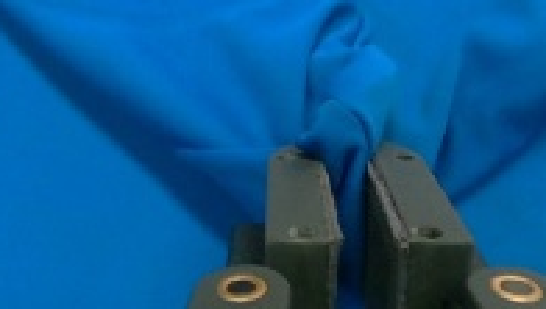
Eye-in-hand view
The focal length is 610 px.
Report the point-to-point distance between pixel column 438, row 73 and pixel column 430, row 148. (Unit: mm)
22 mm
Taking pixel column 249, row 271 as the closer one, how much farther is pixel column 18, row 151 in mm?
74 mm
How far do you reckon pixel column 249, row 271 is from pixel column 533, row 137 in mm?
75 mm
